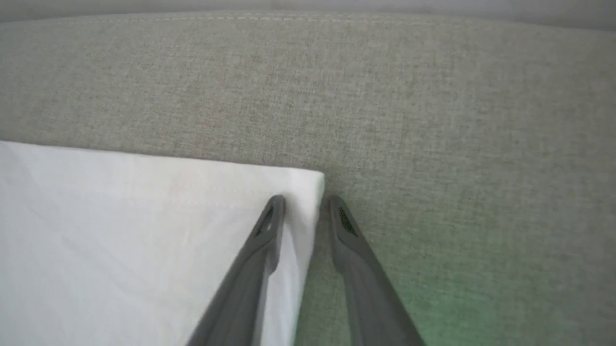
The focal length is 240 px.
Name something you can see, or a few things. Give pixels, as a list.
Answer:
- garment (120,230)

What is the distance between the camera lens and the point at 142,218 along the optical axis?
11.9cm

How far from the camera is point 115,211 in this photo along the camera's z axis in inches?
4.67
